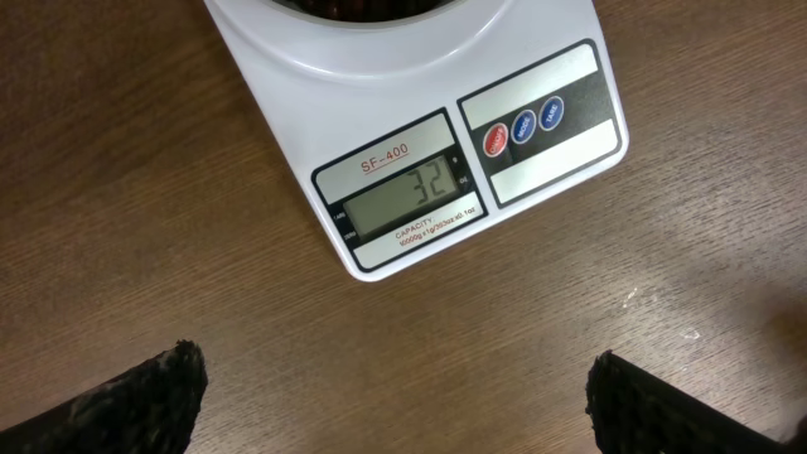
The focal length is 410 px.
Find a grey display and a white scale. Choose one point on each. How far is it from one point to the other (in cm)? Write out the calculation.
Grey display: at (416, 191), depth ≈ 19.1 cm
White scale: at (444, 114), depth ≈ 18.3 cm
Gap across the image ≈ 3.6 cm
Depth gap = 19.1 - 18.3 = 0.8 cm
Total distance = sqrt(gap across the image^2 + depth gap^2) = sqrt(3.6^2 + 0.8^2) = 3.7 cm
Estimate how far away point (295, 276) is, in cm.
21.1
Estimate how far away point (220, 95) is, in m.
0.19
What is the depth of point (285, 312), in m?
0.21
